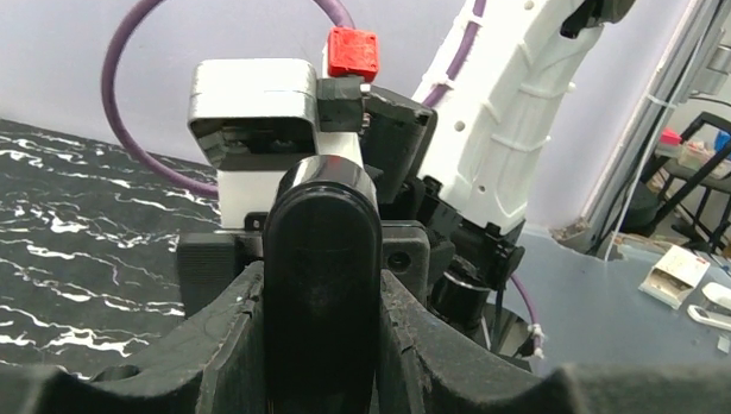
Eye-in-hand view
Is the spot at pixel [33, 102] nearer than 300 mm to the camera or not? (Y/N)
N

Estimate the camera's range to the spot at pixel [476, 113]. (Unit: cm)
Depth: 33.0 cm.

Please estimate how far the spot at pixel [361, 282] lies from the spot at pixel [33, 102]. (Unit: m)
Roughly 0.878 m.

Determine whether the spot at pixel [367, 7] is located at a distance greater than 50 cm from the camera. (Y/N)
Y

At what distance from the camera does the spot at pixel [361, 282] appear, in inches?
About 4.8 in from the camera.

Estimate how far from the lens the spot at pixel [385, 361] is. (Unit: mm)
That's 117 mm.

